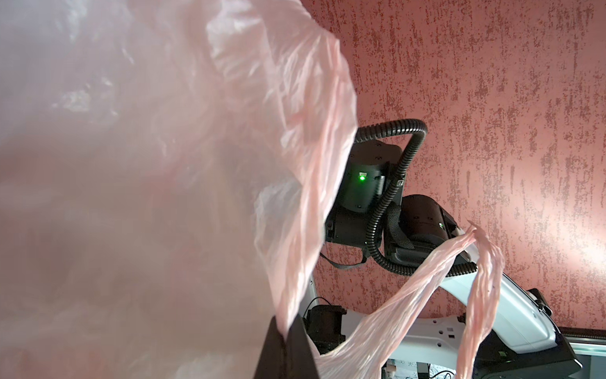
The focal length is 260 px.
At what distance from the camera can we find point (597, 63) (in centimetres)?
54.7

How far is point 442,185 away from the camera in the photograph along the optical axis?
68.3 cm

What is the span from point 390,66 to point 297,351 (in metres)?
0.670

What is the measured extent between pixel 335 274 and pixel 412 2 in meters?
0.698

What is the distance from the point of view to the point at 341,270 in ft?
2.729

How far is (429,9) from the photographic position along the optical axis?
1.900ft

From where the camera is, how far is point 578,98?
571 mm

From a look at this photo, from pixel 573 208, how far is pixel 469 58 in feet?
1.284

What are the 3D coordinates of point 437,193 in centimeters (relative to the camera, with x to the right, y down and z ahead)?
(33.6, 0.7, 69.2)

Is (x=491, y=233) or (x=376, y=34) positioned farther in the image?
(x=491, y=233)

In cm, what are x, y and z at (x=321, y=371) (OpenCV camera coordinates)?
(1.1, 10.5, 16.9)

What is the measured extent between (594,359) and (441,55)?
0.769 m

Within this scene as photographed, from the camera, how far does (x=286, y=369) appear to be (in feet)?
0.234

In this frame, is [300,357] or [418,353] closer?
[300,357]

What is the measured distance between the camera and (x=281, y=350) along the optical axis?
0.252 feet

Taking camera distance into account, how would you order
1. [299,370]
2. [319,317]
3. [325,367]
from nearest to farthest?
[299,370] < [325,367] < [319,317]

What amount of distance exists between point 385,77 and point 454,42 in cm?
15.0

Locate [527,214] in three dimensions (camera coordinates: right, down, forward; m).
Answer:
(0.526, 0.053, 0.660)

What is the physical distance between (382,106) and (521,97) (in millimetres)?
280

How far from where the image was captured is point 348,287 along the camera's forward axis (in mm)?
842

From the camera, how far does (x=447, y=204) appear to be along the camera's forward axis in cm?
69.6

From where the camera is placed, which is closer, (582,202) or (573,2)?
(573,2)

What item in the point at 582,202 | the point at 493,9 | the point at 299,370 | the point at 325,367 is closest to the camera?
the point at 299,370
